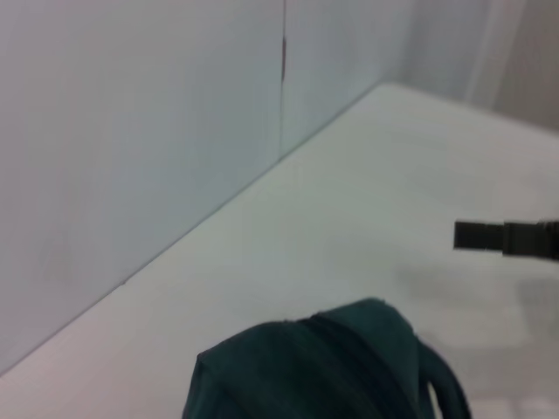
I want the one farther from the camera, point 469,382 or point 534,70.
Point 534,70

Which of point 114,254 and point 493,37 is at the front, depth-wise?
Point 114,254

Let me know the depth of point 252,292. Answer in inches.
18.7 inches

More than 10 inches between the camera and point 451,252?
Yes

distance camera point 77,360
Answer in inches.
16.4 inches

